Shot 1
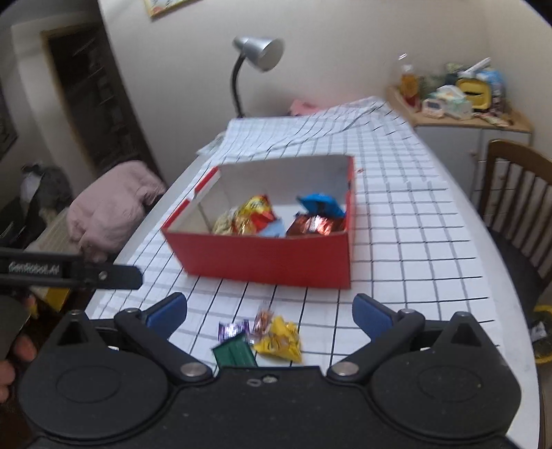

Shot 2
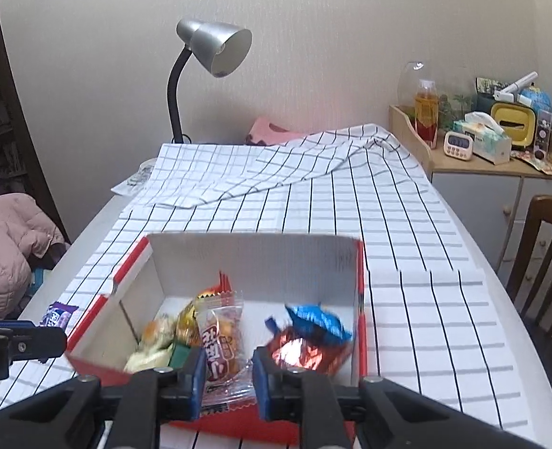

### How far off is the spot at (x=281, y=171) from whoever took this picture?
86.0 centimetres

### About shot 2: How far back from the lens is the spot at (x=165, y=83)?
101.8 centimetres

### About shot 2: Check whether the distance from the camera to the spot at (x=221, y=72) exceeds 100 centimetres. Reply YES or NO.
NO

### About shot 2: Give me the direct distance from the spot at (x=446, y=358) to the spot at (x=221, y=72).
73.8 centimetres

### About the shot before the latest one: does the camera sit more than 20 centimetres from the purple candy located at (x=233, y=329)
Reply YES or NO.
YES

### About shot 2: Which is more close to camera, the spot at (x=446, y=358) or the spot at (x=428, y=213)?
The spot at (x=446, y=358)

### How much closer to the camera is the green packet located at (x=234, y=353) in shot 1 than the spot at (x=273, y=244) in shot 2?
13.3 centimetres

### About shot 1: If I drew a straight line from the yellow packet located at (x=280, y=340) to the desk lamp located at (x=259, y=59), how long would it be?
81.7 centimetres

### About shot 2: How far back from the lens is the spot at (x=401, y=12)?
89.1 centimetres

